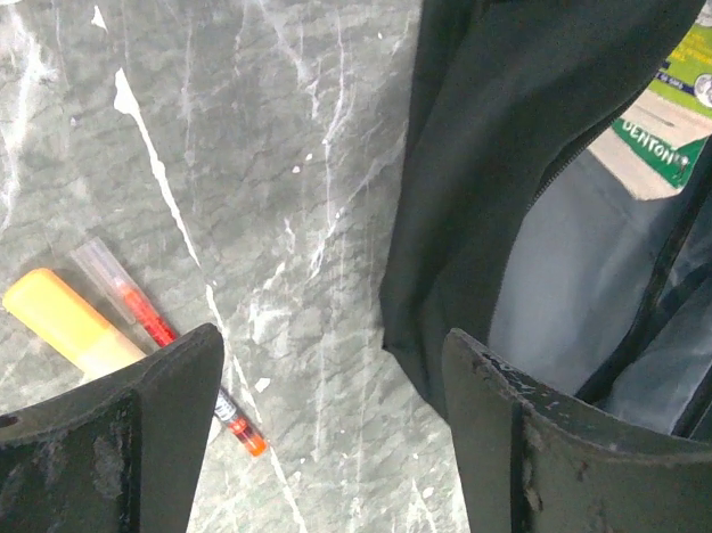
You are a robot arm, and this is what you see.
- Which direction, right or left, do you sweep the yellow highlighter at (70, 325) to get it closer to the gripper, as the camera sees it?
= right
- Would the centre of the photo get closer to the red pen at (155, 330) if the red pen at (155, 330) were nudged slightly leftward?
= no
- After a horizontal flip (left swapped with right), which half of the image would the yellow highlighter at (70, 325) be in, right or left?
= right
